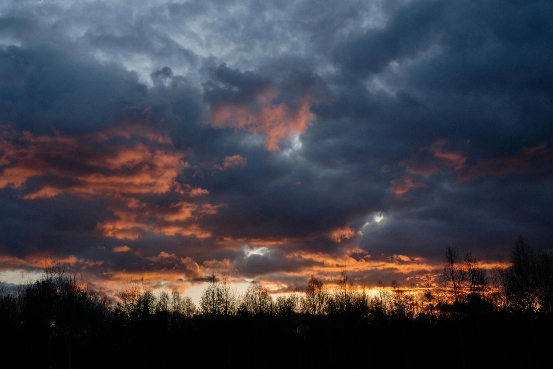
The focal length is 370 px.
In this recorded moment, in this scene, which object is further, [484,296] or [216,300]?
[216,300]

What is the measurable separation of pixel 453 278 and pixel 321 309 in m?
32.0

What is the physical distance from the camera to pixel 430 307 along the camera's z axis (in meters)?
63.4

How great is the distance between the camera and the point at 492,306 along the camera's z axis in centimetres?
4988

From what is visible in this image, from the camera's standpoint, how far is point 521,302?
143 feet

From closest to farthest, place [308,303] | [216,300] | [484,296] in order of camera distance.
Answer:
[484,296] < [216,300] < [308,303]

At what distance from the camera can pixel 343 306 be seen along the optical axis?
70.7 metres

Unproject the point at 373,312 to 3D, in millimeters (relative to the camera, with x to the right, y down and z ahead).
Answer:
(18250, 23921, 70312)

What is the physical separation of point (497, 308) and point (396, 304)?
22903 millimetres

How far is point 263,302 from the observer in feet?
248

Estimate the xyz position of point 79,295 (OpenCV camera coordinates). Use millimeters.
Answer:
(-22106, 12391, 42000)

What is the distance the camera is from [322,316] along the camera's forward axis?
7094 centimetres

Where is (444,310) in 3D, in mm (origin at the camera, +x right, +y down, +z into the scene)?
(25492, 19070, 57000)

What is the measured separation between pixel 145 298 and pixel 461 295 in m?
48.5

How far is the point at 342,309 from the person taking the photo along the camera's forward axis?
69188 millimetres

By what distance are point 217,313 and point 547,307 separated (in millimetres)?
43433

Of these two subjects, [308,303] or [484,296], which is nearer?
[484,296]

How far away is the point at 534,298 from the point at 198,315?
48.0 metres

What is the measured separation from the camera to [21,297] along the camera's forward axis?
5650 cm

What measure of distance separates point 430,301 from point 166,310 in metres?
50.5

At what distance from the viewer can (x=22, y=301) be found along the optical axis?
182 feet

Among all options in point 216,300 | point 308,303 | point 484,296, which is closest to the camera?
point 484,296
